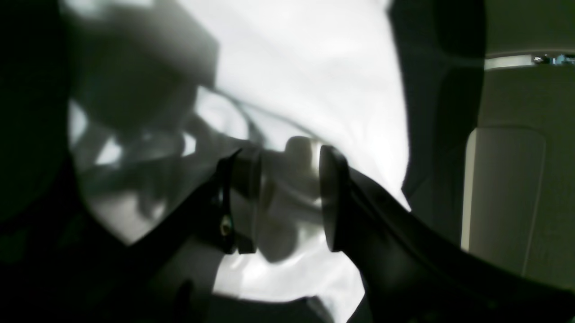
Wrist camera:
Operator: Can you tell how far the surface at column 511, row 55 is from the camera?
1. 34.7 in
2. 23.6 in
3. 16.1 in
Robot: 3. 16.1 in
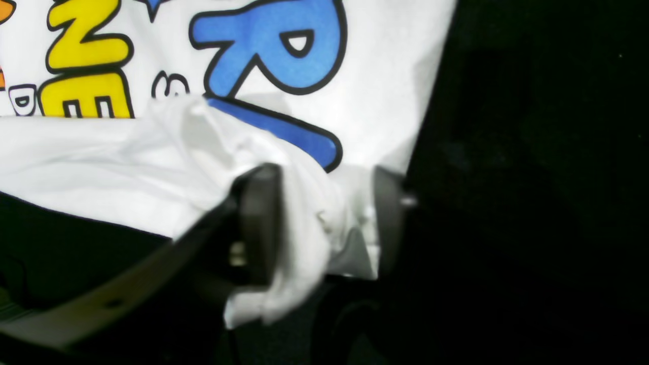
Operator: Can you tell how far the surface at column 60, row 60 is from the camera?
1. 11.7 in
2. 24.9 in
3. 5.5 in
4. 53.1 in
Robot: 3. 5.5 in
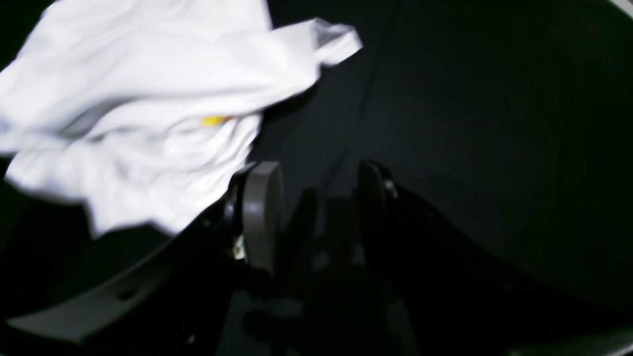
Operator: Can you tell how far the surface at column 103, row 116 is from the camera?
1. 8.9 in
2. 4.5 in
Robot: 1. 8.9 in
